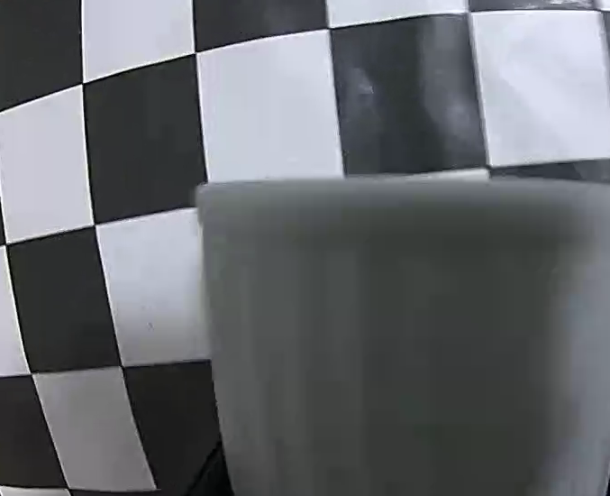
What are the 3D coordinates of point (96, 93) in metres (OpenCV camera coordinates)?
(-0.051, -0.037, 0.123)

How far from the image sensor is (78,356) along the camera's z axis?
5.16 inches

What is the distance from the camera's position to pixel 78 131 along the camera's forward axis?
125 millimetres

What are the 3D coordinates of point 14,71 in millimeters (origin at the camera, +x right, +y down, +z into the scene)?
(-79, -46, 127)

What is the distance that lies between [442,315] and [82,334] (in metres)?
0.101

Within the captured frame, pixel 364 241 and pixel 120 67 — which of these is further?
pixel 120 67

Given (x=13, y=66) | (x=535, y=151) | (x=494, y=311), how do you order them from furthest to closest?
(x=13, y=66) > (x=535, y=151) > (x=494, y=311)

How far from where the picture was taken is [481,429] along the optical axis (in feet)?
0.203

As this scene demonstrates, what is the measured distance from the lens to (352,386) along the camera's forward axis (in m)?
0.064

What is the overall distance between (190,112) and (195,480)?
0.076 metres

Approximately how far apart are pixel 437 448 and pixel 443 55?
81 mm

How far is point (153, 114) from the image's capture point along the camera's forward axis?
0.397 ft

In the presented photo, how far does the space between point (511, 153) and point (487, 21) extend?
2.9 cm

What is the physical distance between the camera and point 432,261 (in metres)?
0.059

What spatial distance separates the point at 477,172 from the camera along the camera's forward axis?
11.0 cm

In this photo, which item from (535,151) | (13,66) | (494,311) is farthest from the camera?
(13,66)

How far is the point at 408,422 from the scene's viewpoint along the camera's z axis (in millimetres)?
63

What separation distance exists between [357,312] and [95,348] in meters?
0.091

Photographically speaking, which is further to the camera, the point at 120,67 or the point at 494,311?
the point at 120,67

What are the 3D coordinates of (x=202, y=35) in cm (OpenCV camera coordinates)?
(-2.5, -4.7, 11.7)

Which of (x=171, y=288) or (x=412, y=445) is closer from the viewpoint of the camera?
(x=412, y=445)

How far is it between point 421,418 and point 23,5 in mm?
140

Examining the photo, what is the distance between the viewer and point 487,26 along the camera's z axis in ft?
0.349
